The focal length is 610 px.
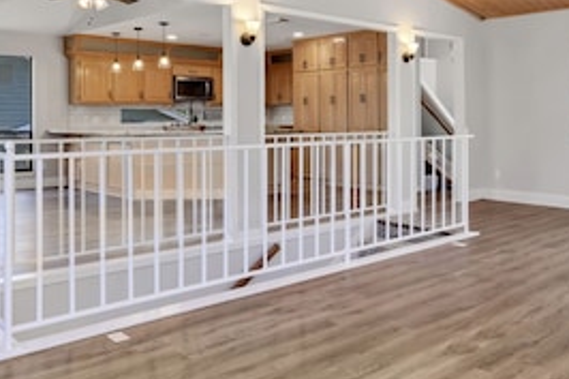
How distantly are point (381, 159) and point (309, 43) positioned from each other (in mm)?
2073

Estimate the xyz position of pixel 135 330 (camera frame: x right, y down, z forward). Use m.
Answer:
(-0.76, 0.74, 3.59)

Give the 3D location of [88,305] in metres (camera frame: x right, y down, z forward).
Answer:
(-1.31, 0.78, 4.72)

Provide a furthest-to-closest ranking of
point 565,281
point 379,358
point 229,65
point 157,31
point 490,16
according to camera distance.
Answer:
point 157,31, point 490,16, point 229,65, point 565,281, point 379,358

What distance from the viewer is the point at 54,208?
25.4 ft

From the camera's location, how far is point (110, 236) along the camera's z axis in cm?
573

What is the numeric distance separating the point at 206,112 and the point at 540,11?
663cm

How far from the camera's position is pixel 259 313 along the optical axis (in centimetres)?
378

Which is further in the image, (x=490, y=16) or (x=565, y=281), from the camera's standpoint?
(x=490, y=16)

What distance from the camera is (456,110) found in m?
7.37

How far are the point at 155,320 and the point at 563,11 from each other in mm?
5853

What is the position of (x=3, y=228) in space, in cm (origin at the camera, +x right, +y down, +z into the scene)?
(-137, 17, 343)

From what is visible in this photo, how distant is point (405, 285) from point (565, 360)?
1451 mm

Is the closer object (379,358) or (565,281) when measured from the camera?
(379,358)

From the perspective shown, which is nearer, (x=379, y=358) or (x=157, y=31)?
(x=379, y=358)

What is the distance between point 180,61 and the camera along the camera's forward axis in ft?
35.8

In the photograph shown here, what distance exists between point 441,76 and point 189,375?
6403 mm

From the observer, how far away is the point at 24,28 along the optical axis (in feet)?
31.9

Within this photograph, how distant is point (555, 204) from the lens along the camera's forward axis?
7177 millimetres

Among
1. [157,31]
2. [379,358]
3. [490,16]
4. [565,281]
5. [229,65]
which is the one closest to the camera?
[379,358]

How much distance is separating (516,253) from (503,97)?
3407mm

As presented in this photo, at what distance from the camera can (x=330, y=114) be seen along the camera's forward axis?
27.0 ft

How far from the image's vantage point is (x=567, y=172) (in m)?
7.03
